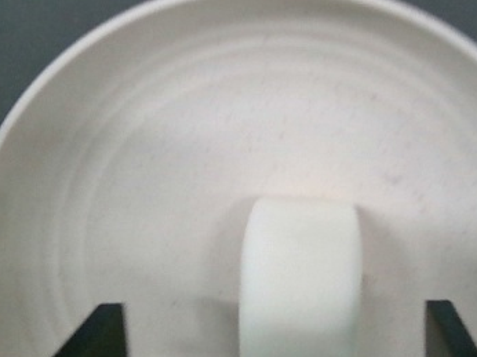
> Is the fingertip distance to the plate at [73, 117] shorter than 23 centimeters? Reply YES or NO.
YES.
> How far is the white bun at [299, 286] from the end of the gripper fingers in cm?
1.7
